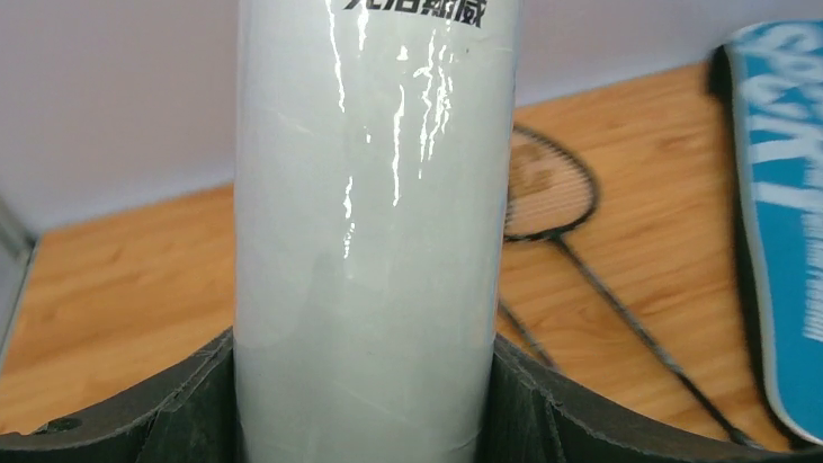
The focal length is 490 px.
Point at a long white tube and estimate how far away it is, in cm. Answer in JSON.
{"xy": [377, 78], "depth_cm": 8.1}
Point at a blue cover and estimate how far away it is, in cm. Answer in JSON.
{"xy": [781, 55], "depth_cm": 61.7}
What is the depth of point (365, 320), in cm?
8.7
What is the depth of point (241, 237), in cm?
9.7
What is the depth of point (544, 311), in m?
0.416
